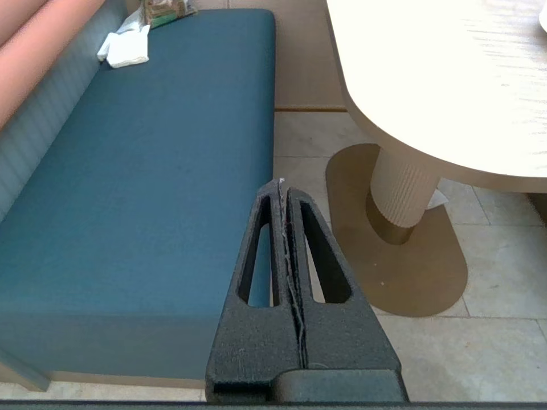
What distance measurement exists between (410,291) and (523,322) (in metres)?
0.31

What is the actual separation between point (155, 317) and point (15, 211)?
16.29 inches

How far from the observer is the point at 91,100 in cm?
97.9

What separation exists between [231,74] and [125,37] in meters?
0.41

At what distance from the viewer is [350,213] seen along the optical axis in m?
1.27

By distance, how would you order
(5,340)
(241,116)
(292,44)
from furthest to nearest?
(292,44)
(241,116)
(5,340)

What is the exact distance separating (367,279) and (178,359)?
61.0cm

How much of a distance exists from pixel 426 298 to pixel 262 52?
2.827 feet

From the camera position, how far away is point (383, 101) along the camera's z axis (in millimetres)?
442

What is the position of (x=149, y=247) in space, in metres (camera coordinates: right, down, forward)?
(-0.230, 0.078, 0.665)

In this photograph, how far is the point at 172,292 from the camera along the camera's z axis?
23.92 inches

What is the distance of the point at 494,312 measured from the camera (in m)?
1.07

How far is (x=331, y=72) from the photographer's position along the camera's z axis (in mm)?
1525

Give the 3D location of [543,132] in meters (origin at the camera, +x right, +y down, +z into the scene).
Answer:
(0.281, -0.076, 0.406)

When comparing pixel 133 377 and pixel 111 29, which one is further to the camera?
pixel 111 29

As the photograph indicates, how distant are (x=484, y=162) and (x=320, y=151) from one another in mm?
1133

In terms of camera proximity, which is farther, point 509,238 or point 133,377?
point 509,238

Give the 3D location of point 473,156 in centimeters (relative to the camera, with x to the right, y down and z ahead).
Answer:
(19.6, -4.7, 37.9)

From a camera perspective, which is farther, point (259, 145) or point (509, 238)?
point (509, 238)

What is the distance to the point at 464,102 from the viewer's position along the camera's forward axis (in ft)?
1.45

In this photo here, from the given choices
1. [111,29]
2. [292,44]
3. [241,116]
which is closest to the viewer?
[241,116]

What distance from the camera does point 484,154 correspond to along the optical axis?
1.254 feet

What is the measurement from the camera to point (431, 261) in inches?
45.53
